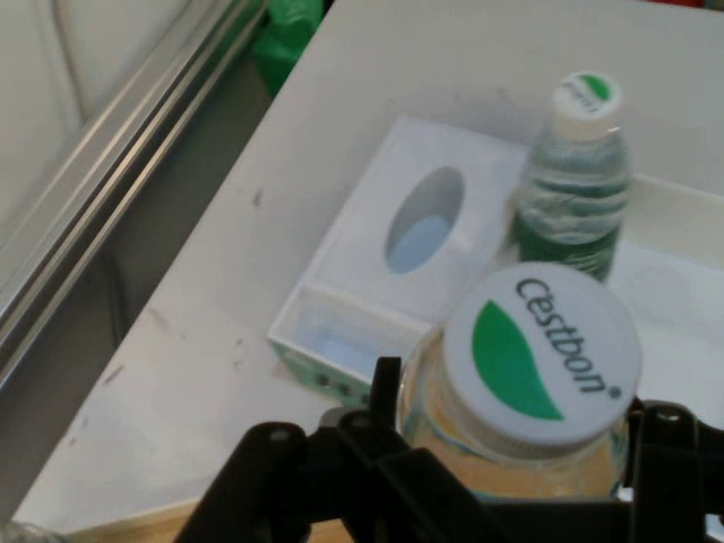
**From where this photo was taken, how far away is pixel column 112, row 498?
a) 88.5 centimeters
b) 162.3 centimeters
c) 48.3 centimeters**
c

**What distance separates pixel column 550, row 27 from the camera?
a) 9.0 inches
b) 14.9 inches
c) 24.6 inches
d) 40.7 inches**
c

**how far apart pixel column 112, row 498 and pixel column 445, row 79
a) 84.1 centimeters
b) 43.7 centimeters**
b

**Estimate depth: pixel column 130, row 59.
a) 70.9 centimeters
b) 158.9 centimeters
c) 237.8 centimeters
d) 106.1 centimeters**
a

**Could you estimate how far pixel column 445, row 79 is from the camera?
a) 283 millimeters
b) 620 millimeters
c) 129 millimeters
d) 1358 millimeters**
b

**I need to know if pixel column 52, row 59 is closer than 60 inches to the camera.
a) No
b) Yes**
b

